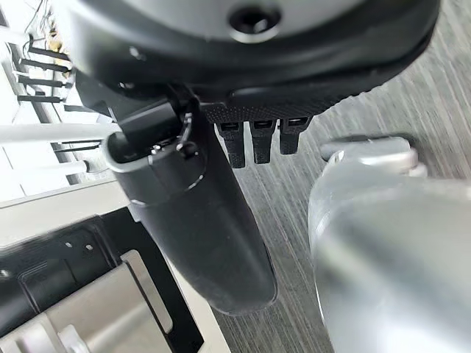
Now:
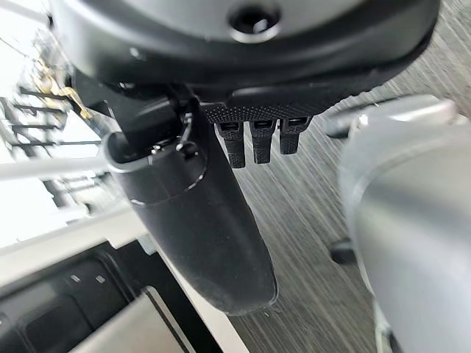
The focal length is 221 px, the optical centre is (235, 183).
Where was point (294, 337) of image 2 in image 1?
[264, 321]
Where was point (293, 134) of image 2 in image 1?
on the gripper
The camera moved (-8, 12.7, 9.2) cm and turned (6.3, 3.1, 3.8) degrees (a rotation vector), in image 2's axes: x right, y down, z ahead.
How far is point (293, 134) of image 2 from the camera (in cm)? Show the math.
Same point in image 1: it moves with the camera, so can't triangulate
Depth by eye ≈ 13.9 cm
